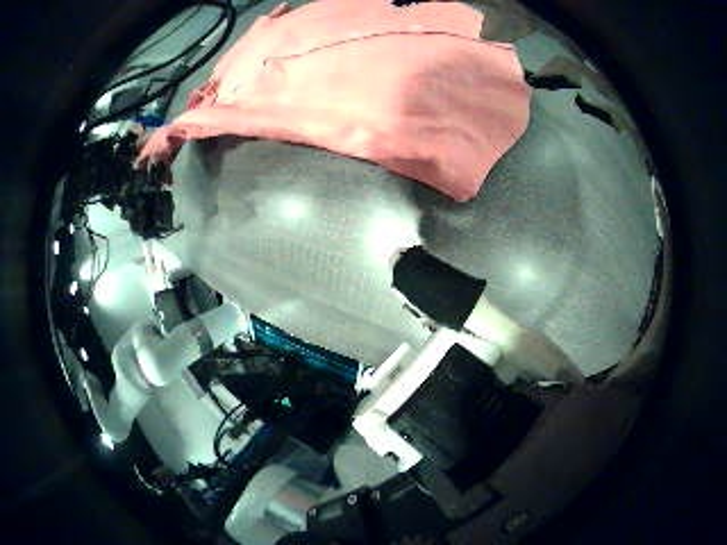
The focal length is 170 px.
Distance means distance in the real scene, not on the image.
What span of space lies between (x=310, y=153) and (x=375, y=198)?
0.091 meters

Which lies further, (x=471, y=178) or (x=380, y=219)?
(x=380, y=219)

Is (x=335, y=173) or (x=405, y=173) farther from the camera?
(x=335, y=173)

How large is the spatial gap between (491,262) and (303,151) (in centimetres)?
22.1

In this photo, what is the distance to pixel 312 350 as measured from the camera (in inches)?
14.67

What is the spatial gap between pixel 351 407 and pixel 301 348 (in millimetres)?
198

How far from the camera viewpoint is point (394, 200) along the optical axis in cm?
14.6

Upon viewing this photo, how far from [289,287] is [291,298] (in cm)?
1.7

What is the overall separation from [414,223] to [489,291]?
3.82 inches

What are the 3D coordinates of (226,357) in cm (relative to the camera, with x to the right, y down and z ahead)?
(-41.8, 28.6, 41.9)

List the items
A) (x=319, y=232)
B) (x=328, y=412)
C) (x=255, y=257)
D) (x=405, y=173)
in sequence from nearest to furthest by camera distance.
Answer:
(x=405, y=173)
(x=319, y=232)
(x=255, y=257)
(x=328, y=412)

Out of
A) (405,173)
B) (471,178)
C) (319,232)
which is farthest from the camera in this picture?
(319,232)

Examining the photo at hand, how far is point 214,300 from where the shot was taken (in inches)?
40.87

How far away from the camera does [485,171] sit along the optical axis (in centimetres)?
9.8

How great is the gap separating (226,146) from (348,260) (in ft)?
0.943

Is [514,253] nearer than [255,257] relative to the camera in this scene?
Yes

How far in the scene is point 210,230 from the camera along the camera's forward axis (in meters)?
0.262

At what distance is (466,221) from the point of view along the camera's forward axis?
12.9cm

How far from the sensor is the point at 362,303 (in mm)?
187

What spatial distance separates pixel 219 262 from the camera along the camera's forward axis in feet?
0.896

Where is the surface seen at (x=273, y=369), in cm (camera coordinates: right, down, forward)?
(-29.1, 35.2, 50.5)

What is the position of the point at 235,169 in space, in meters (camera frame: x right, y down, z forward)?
(-0.186, -0.151, 0.202)

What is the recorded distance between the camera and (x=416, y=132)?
0.102 m
